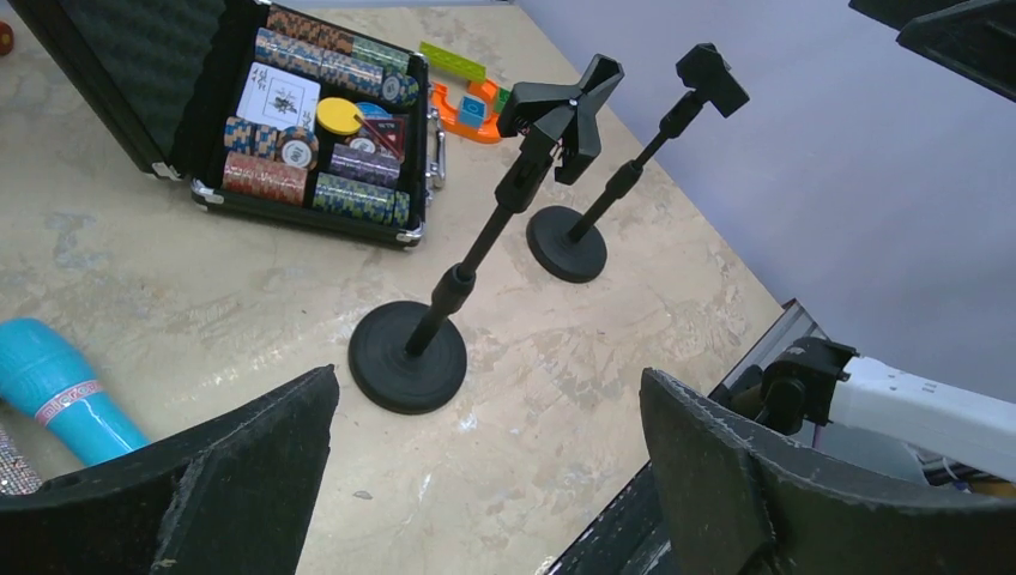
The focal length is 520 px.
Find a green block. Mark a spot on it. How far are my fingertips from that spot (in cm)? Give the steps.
Where the fingertips would meet: at (488, 376), depth: about 14.8 cm
Green block: at (446, 60), depth: about 69.6 cm
Forward = object depth - fingertip depth = 69.6 - 14.8 = 54.8 cm
Right of the fingertips: about -8.7 cm
Down from the fingertips: about -33.9 cm
Straight-line distance = sqrt(forward^2 + right^2 + down^2) = sqrt(54.8^2 + (-8.7)^2 + (-33.9)^2) = 65.0 cm
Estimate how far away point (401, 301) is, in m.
0.51
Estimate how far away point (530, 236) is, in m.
0.62
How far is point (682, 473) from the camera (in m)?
0.11
